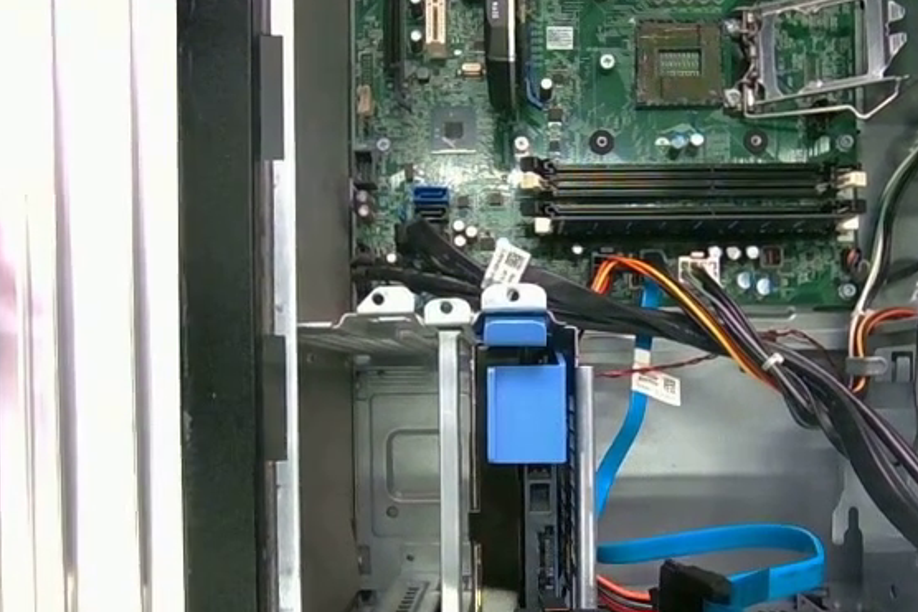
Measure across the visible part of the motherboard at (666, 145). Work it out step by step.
Actual span: about 24.4 cm
Edge pixels: (355, 145), (857, 145)
Apparent span = 857 - 355 = 502 px
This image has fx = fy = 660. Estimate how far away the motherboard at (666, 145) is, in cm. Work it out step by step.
Distance from the camera = focal length * actual span / apparent span = 660 * 24.4 / 502 = 32.1 cm
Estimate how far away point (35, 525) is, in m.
0.336
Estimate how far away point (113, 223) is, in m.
0.336
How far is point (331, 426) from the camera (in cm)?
28.1
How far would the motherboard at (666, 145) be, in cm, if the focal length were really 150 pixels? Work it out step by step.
Distance from the camera = focal length * actual span / apparent span = 150 * 24.4 / 502 = 7.3 cm
